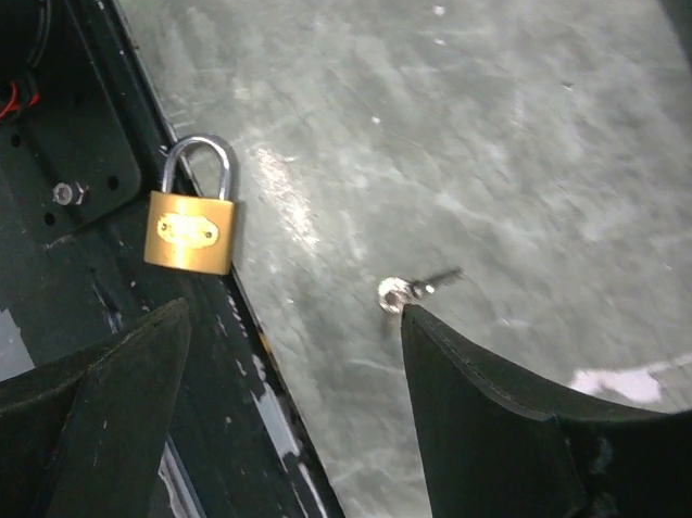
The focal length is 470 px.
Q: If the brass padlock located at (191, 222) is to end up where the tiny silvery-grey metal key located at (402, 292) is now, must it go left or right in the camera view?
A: right
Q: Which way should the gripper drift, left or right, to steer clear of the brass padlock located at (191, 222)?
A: right
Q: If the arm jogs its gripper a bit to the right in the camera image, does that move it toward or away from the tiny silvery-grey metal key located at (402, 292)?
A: toward
